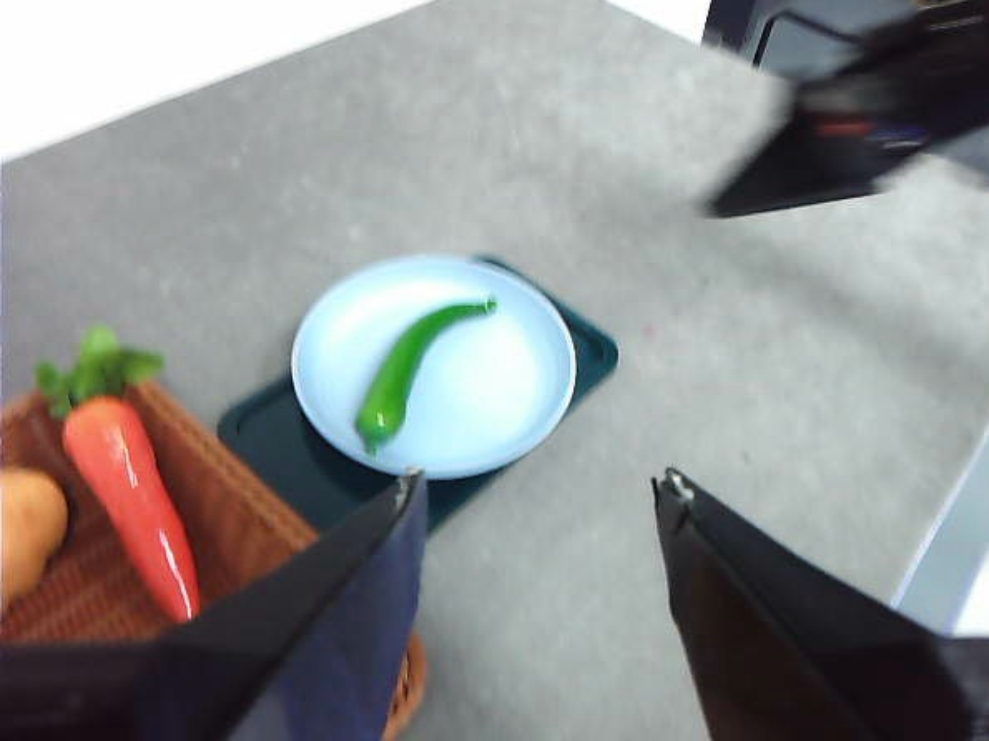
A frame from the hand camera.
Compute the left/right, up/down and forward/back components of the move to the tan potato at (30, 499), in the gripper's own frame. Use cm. Shift 27.6 centimeters left, 15.0 centimeters down and 23.8 centimeters forward.
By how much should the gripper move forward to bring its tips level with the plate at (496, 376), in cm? About 41.4 centimeters, forward only.
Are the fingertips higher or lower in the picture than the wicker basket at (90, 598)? In the picture, the fingertips appear higher than the wicker basket at (90, 598).
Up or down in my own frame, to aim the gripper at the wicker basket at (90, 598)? The gripper should go down.
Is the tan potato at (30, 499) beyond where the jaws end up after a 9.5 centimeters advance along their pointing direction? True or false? true
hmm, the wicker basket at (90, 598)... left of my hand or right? The answer is left.
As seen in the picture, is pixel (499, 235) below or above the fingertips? Pixel (499, 235) appears above the fingertips in the picture.
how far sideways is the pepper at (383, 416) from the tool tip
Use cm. 11.0 centimeters left, more or less.
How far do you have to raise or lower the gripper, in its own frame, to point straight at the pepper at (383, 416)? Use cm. For the arm to point straight at the pepper at (383, 416), its up/down shift in gripper coordinates is 15.4 centimeters down.
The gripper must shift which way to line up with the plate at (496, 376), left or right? Left.
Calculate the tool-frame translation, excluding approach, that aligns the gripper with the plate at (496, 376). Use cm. Aligning the claw with the plate at (496, 376) in the gripper's frame takes 3.7 centimeters left and 15.3 centimeters down.
